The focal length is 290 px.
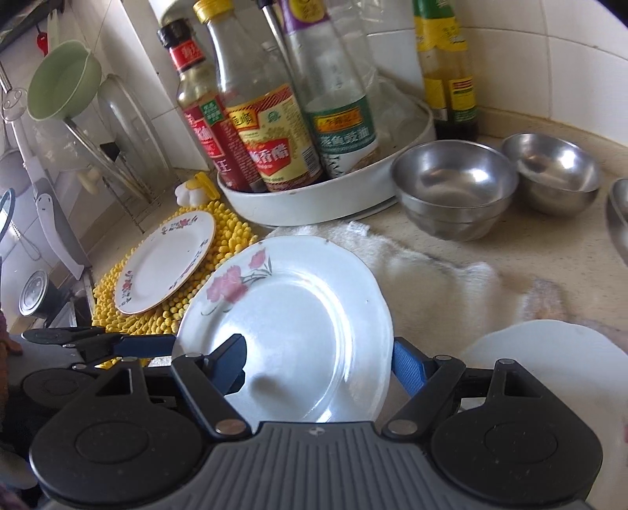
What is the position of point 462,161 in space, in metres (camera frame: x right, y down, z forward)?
(0.133, -0.102, 0.229)

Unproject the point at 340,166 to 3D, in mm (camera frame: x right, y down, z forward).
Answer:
(23, -99, 260)

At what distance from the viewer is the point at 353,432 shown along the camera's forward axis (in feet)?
0.18

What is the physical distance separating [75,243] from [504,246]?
0.68 metres

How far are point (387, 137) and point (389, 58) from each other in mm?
192

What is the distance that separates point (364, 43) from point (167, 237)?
34.2cm

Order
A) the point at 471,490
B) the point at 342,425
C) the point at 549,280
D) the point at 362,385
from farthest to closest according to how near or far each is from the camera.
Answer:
the point at 549,280 > the point at 362,385 > the point at 342,425 > the point at 471,490

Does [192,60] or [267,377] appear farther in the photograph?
[192,60]

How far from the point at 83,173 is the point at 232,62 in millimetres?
423

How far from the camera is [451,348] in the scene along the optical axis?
0.17m

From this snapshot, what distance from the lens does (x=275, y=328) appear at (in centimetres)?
16.9

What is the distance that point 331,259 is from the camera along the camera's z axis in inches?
6.56

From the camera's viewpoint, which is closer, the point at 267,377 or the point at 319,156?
the point at 267,377

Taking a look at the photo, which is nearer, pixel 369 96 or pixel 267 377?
pixel 267 377

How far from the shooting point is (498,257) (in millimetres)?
207

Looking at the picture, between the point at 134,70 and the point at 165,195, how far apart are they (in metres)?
0.24

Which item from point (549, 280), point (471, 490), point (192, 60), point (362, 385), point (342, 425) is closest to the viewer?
point (471, 490)

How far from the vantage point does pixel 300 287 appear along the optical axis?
174mm

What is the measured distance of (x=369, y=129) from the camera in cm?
23.9

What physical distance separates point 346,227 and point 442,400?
226 mm

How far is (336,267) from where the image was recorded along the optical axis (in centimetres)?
16.2

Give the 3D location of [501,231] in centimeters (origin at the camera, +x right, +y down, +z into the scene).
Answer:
(16.6, -3.7, 22.2)

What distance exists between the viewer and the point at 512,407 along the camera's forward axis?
0.06 metres
